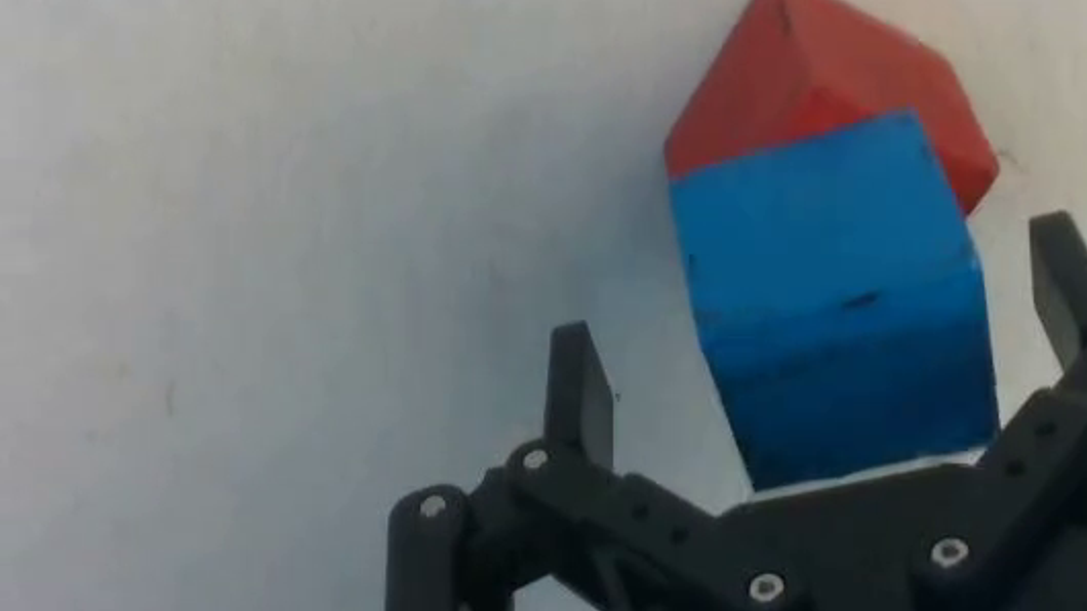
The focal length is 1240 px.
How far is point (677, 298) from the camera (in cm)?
33.5
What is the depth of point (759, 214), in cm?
22.7
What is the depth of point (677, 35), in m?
0.280
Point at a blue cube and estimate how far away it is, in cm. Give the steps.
Position in the image: (835, 281)
Opposite edges: (699, 338), (980, 268)
Apparent size = sqrt((980 - 699)^2 + (338 - 268)^2) = 290 px
Physical size: about 4.8 cm
Distance = focal length * physical size / apparent size = 1240 * 4.8 / 290 = 20.5 cm
